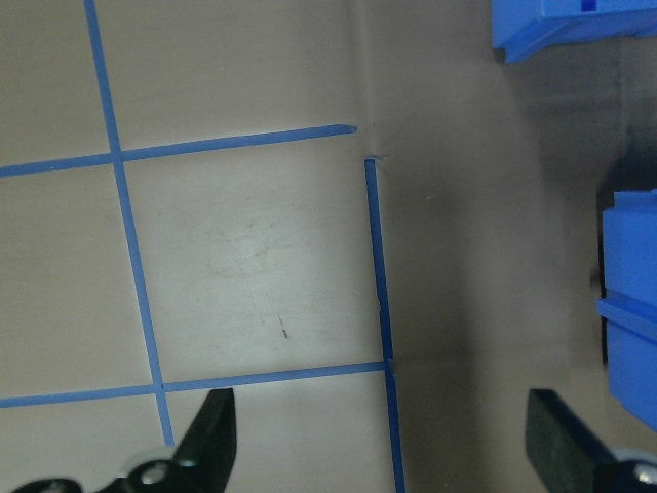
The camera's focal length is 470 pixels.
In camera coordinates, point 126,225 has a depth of 46.9 centimetres.
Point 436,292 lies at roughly 47.3 centimetres from the camera.
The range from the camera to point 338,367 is 48.9 centimetres.
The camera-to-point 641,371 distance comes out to 38.5 centimetres.
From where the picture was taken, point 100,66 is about 44.4 centimetres away.
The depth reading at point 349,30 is 43.4 centimetres.
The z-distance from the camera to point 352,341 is 48.4 centimetres.
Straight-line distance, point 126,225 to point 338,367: 25.5 centimetres.
